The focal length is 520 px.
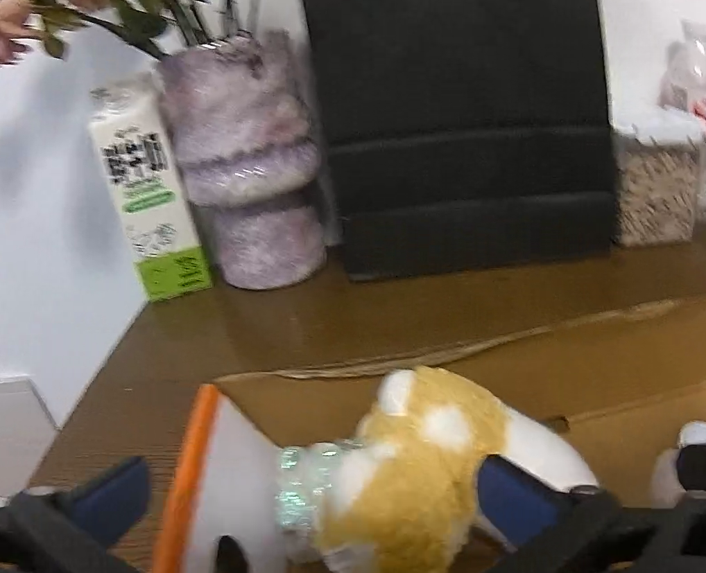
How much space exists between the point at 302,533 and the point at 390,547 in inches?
2.72

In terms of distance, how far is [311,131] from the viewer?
0.471 m

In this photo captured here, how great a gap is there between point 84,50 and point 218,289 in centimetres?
33.3

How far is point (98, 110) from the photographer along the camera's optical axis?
0.452m

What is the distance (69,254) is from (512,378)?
0.602 m

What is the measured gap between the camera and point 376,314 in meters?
0.437

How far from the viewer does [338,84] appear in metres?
0.419

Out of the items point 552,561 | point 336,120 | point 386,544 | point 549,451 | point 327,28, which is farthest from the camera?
point 336,120

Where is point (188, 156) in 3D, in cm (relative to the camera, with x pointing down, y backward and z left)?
(-12.0, -44.5, 14.6)

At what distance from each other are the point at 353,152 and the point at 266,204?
3.71 inches

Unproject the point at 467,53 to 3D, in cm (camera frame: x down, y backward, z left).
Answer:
(-19.7, -39.8, -9.7)

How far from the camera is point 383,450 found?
185mm

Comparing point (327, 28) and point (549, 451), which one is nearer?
point (549, 451)

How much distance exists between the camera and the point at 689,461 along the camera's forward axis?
145mm

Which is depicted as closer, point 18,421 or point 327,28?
point 327,28

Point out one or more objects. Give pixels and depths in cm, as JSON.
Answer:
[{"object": "open cardboard box", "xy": [180, 492], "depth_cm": 19.0}]

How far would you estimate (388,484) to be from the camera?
169 millimetres

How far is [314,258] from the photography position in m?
0.518
